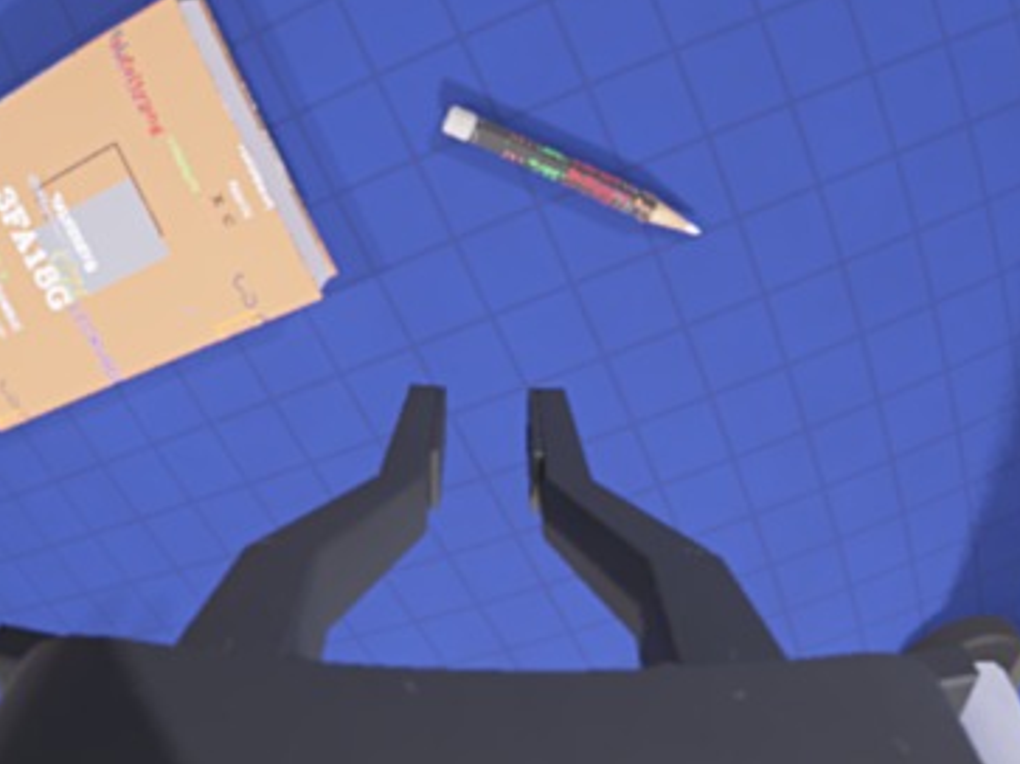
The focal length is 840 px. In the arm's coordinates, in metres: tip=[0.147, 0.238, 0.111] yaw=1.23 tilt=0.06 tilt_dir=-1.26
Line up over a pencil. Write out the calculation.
Pencil: at (560, 169)
Where the gripper would land: (514, 173)
Offset right in the picture ≈ 0.018 m
Offset up in the picture ≈ 0.004 m
Picture right, in the arm's axes = (cos(yaw), sin(yaw)) = (cos(1.23), sin(1.23)) = (0.334, 0.942)
Picture up, in the arm's axes = (-sin(yaw), cos(yaw)) = (-0.942, 0.334)
Move = offset right * picture right + offset up * picture up = 0.018 * (0.334, 0.942) + 0.004 * (-0.942, 0.334) = (0.002, 0.018) m
Goal = tip + move = (0.147, 0.238) + (0.002, 0.018) = (0.149, 0.256) m
Length of the move = sqrt(0.002^2 + 0.018^2) = 0.018 m
Lined up to begin with (within 0.02 m)? 0.018 < 0.02, so yes
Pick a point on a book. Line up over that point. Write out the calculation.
Book: at (105, 217)
Where the gripper would land: (514, 173)
Offset right in the picture ≈ -0.156 m
Offset up in the picture ≈ -0.014 m
Picture right, in the arm's axes = (cos(yaw), sin(yaw)) = (cos(1.23), sin(1.23)) = (0.334, 0.942)
Picture up, in the arm's axes = (-sin(yaw), cos(yaw)) = (-0.942, 0.334)
Move = offset right * picture right + offset up * picture up = -0.156 * (0.334, 0.942) + (-0.014) * (-0.942, 0.334) = (-0.039, -0.152) m
Goal = tip + move = (0.147, 0.238) + (-0.039, -0.152) = (0.108, 0.086) m
Length of the move = sqrt((-0.039)^2 + (-0.152)^2) = 0.157 m
Lined up to begin with (within 0.02 m)? 0.157 >= 0.02, so no
